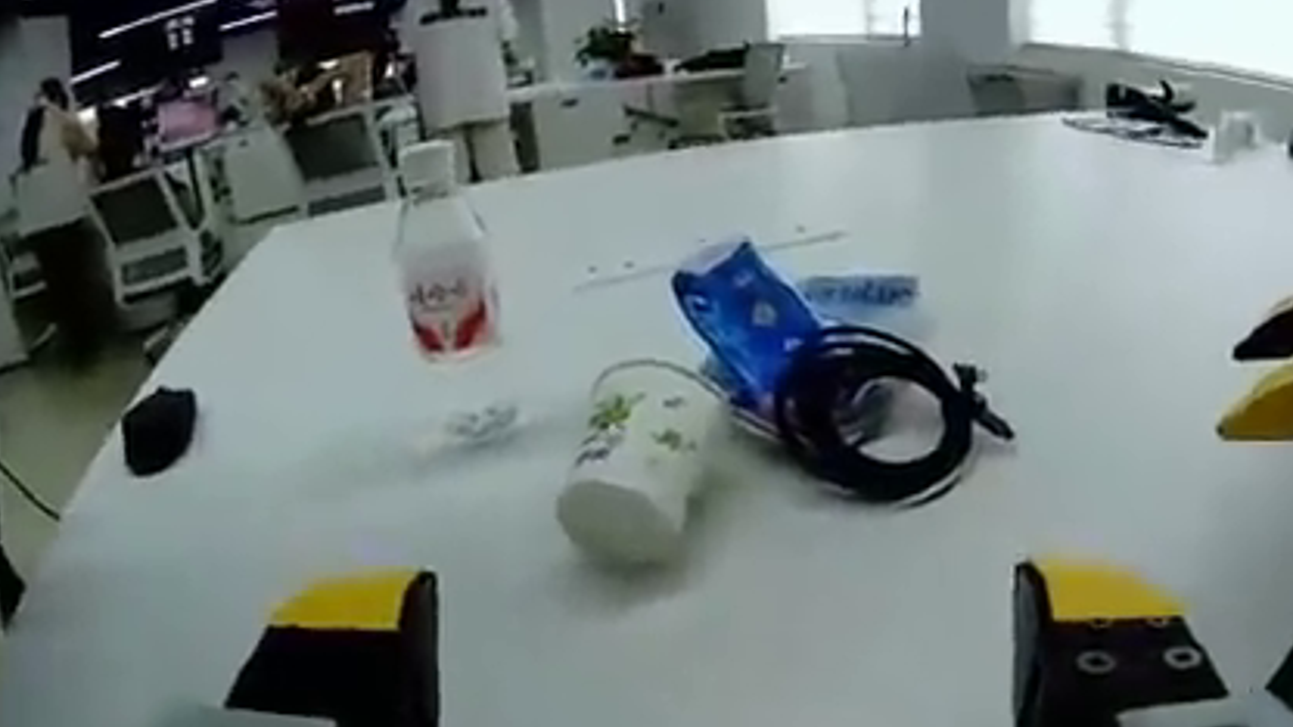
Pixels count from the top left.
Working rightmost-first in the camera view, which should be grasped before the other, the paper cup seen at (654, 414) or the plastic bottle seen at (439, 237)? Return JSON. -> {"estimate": "the paper cup"}
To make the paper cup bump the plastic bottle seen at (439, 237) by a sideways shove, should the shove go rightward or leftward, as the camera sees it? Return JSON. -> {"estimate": "leftward"}
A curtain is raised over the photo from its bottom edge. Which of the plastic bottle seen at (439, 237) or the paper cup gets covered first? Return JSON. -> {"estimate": "the paper cup"}
